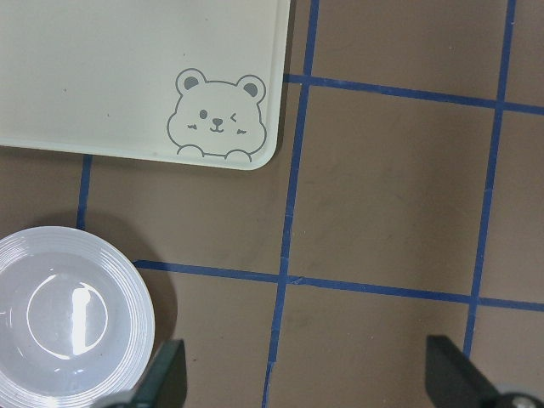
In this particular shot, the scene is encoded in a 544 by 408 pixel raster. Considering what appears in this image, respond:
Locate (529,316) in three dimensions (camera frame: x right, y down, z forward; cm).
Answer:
(32.1, 14.1, 49.2)

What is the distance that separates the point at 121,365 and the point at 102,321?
55 millimetres

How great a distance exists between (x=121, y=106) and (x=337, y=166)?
10.34 inches

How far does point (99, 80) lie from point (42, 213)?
17.1cm

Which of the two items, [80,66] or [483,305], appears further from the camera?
[483,305]

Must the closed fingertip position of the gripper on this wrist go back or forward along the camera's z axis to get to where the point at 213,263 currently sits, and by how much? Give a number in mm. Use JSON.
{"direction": "forward", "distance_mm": 316}

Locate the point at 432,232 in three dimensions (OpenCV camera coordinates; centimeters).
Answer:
(19.3, 3.5, 48.3)

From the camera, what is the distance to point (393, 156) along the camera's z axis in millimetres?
477

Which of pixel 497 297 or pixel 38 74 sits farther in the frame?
pixel 497 297

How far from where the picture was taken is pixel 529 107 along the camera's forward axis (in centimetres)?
48.0

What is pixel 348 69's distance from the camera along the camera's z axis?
0.471 m

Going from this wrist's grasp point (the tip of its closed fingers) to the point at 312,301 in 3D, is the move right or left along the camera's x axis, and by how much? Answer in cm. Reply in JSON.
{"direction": "right", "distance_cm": 3.5}

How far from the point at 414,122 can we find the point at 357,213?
0.423ft

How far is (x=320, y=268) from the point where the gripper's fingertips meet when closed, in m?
0.325

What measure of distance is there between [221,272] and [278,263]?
6.9cm

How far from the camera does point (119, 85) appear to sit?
0.460 metres

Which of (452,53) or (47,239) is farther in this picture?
(452,53)

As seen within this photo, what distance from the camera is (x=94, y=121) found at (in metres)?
0.461

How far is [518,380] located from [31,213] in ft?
2.077

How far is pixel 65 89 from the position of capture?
0.459 meters

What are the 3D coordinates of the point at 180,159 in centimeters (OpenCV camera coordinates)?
(-11.0, -5.3, 46.7)

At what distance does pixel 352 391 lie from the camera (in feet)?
1.605

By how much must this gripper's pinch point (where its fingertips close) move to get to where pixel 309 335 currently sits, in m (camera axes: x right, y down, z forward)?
(0.032, 0.103, 0.324)

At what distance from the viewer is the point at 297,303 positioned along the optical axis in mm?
482

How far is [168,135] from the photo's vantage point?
0.465 metres
